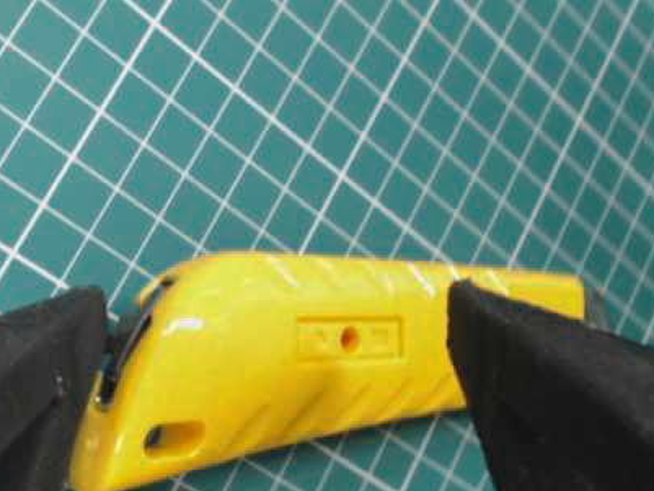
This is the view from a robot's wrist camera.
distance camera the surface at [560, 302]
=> about 0.228 metres
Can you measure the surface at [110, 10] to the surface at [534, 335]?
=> about 0.098 metres
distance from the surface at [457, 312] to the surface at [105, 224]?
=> about 0.065 metres
